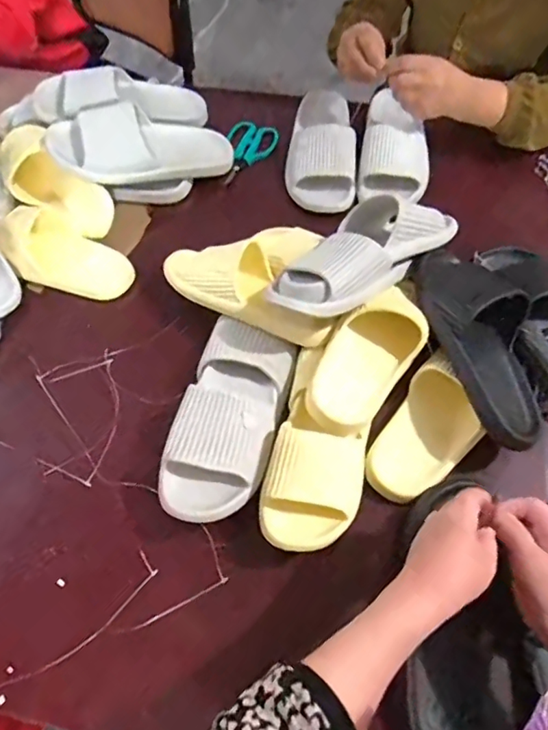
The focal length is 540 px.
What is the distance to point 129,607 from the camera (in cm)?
59.8

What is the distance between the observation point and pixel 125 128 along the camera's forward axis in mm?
782

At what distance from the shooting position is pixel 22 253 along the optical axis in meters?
0.784

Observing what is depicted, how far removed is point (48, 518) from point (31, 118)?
631mm

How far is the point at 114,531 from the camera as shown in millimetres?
630

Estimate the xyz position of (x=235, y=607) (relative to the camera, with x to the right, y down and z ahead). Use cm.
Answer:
(-4.2, 26.6, 59.3)

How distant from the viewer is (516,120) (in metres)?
0.809

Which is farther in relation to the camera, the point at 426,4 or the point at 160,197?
the point at 426,4

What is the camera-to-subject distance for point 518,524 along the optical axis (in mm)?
484

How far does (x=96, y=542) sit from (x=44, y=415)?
182mm

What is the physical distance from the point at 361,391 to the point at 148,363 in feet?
0.918

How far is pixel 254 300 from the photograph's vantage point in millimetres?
676

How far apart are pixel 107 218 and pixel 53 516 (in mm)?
436

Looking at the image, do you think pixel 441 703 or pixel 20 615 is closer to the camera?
pixel 441 703

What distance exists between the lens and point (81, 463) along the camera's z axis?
66.7cm

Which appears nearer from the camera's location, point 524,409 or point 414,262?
point 524,409

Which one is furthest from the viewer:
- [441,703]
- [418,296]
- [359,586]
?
[418,296]

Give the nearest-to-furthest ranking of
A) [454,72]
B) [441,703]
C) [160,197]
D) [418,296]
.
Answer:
1. [441,703]
2. [418,296]
3. [454,72]
4. [160,197]

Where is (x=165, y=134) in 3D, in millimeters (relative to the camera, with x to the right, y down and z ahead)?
(-168, -358, 839)

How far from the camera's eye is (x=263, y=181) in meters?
0.894

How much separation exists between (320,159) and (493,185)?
28.4 centimetres

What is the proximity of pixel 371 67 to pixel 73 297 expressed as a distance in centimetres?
54.9

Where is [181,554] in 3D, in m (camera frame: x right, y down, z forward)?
(-0.105, 0.214, 0.612)
